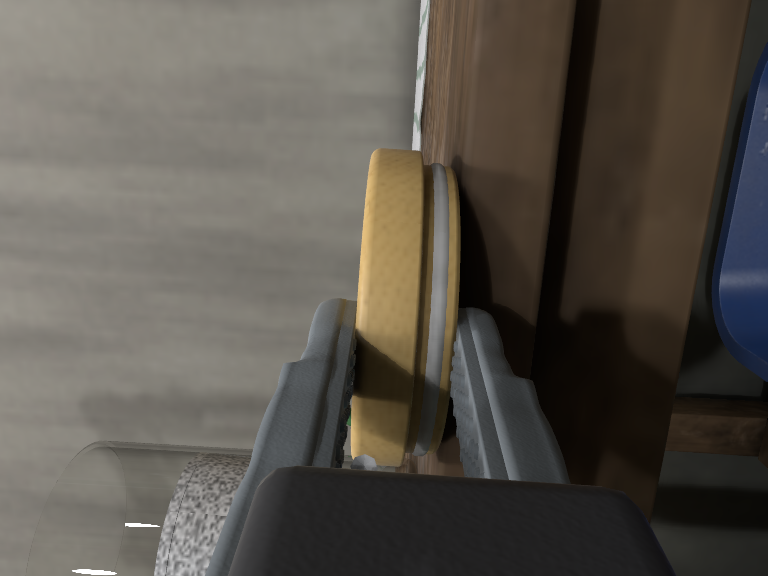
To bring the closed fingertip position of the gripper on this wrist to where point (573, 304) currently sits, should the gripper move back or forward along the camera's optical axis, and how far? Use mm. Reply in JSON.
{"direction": "forward", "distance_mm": 62}

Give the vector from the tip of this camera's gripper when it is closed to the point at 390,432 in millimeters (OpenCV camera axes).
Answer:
(-4, 26, -10)

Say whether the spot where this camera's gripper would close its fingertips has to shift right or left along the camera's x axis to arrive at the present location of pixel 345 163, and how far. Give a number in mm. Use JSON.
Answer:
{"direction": "left", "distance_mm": 60}

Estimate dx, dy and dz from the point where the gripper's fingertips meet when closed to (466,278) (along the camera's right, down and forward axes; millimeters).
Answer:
(19, -15, 14)

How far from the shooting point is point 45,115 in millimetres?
845

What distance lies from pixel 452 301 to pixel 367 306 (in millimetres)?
22

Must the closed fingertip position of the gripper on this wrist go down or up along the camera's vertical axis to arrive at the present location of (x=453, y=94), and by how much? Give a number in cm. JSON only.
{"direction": "up", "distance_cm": 8.1}

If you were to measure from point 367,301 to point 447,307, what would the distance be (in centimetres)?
2.0

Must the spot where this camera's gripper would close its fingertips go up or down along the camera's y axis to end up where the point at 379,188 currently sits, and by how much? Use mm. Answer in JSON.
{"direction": "up", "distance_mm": 38}

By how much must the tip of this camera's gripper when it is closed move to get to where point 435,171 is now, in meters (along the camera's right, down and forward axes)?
(0.009, -0.046, 0.006)

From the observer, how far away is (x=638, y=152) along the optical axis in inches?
8.45

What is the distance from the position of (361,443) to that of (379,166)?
0.248 feet

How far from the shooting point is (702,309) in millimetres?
893

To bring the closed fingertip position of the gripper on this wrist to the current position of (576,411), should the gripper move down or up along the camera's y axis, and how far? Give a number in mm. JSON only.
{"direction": "down", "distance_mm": 38}

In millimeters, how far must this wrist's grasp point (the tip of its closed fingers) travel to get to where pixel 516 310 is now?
39

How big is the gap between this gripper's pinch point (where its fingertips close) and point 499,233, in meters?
0.04

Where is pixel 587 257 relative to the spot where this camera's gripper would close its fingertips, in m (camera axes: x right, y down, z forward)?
(0.070, -0.023, 0.057)

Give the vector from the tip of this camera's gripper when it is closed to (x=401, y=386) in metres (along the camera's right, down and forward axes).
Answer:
(-0.001, 0.013, -0.018)

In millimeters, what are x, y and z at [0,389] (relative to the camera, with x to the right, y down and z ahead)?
(-610, 161, 959)

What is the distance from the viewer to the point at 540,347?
9.25 inches
